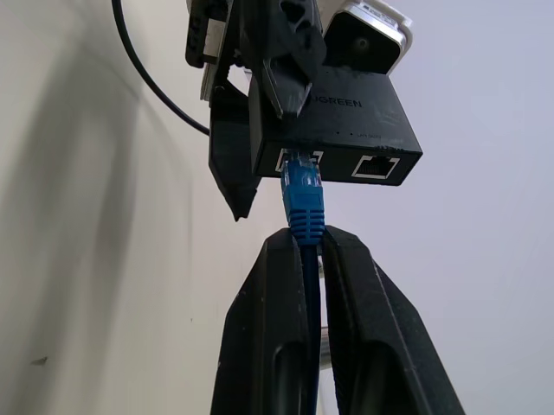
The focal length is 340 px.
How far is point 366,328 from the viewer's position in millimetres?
60

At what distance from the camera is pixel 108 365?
15.4 cm

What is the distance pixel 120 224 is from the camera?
18.6 cm

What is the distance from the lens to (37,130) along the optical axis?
0.15 meters

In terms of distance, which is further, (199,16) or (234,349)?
(199,16)

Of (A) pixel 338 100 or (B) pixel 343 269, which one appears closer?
(B) pixel 343 269

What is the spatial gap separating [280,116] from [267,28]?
2.6 cm

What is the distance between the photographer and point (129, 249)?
18.8cm

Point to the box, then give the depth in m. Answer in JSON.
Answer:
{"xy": [346, 130], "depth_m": 0.111}

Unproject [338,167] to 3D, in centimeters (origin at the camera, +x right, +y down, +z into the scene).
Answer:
(2.2, -1.3, 11.3)

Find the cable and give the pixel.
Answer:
(302, 197)

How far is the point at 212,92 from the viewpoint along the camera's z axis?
173 millimetres

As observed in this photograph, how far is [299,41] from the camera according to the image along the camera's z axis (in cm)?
10.1

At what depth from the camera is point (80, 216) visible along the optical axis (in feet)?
0.52

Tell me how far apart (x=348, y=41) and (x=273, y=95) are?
69 mm

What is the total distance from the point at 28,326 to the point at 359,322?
0.398 feet

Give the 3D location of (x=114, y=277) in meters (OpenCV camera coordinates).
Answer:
(-0.080, 0.035, 0.171)

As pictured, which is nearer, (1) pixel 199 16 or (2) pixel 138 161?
(1) pixel 199 16
